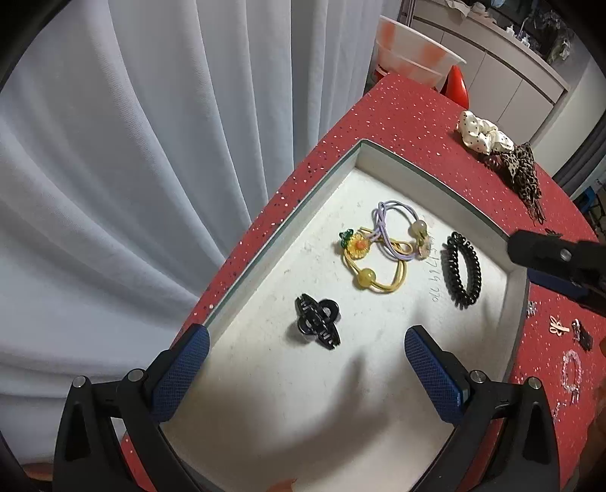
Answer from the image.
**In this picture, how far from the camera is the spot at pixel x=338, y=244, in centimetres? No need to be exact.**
Around 18 cm.

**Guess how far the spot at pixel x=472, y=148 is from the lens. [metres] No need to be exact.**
About 0.24 m from the camera.

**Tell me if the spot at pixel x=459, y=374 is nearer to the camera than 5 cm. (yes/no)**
No.

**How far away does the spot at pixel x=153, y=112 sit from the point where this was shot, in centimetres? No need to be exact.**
I'd estimate 19 cm.

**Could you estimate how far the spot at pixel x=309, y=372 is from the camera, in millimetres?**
That's 145 mm.

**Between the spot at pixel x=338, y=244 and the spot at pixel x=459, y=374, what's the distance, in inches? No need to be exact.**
About 5 in.

